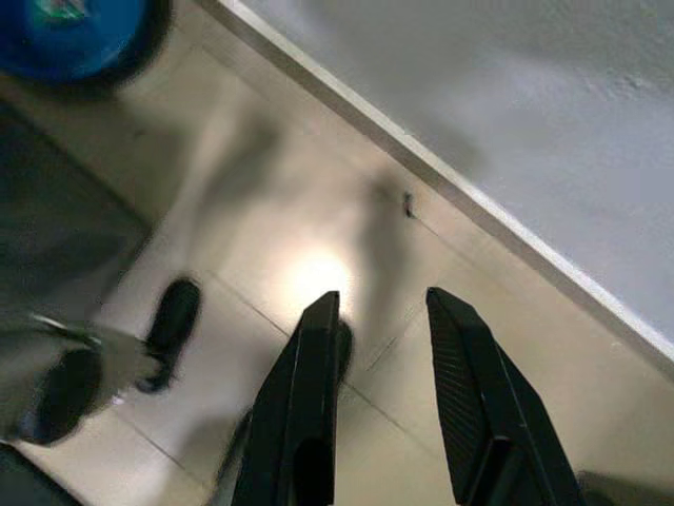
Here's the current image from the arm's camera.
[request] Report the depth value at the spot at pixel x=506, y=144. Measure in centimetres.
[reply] 41.0
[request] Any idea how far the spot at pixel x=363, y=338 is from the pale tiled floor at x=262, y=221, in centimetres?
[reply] 26.1
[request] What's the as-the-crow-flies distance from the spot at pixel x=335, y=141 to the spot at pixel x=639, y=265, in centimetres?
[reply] 46.8
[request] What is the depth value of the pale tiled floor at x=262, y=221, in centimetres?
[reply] 72.0
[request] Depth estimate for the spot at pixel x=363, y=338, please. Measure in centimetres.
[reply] 71.5
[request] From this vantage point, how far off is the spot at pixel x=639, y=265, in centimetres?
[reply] 43.9
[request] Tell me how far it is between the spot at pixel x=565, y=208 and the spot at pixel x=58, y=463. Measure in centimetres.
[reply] 83.6
